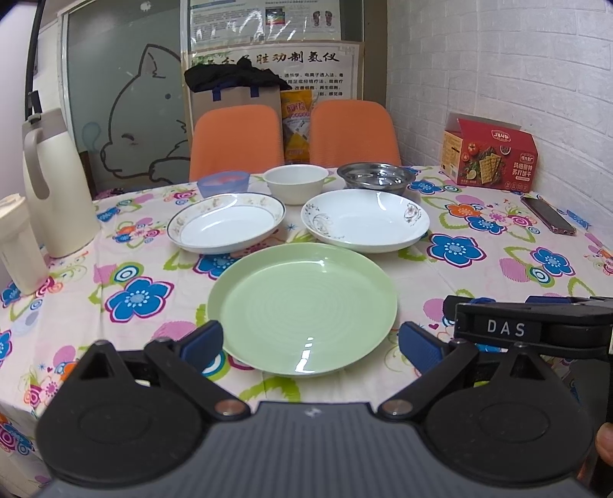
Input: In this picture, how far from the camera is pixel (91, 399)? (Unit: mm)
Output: About 48 mm.
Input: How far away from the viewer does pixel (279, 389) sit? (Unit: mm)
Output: About 201 mm.
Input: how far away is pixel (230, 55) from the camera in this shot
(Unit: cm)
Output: About 115.7 cm.
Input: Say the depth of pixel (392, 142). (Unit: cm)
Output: About 108.1 cm.
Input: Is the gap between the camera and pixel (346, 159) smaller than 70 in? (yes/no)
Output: Yes.
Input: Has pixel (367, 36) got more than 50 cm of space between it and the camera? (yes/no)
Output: Yes.
